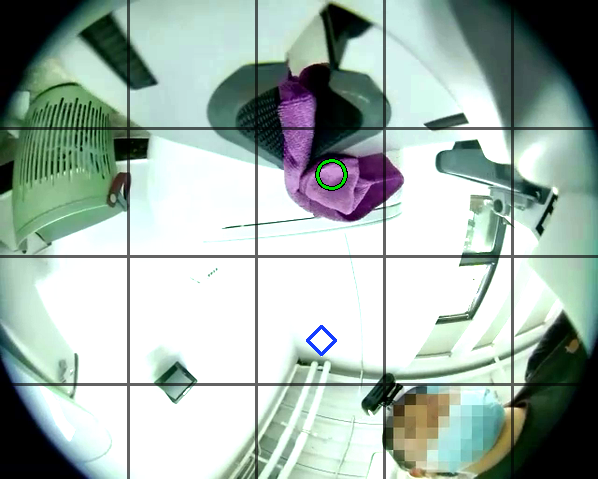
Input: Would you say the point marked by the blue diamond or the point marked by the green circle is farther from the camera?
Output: point marked by the blue diamond
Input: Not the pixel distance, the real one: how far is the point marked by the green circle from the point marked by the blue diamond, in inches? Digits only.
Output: 74.8
